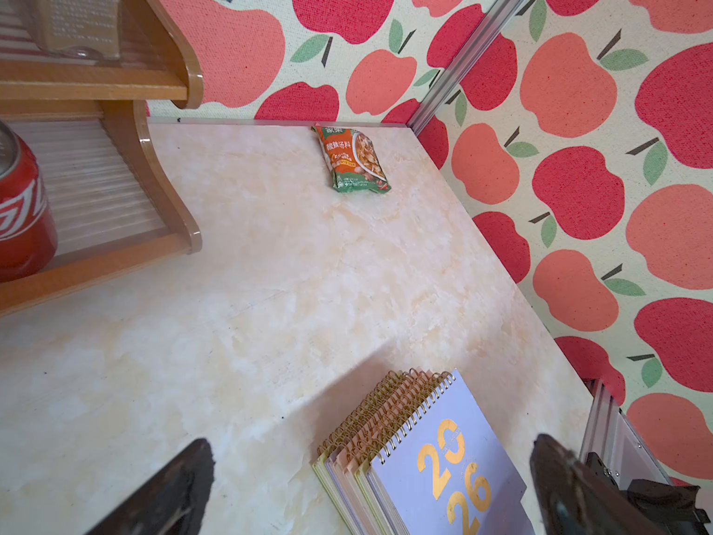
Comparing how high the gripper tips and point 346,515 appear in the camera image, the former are higher.
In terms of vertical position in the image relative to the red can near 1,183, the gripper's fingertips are further down.
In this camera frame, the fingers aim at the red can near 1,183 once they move up.
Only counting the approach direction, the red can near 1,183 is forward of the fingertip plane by 114 mm.
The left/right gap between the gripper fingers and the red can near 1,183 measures 204 mm to the left.
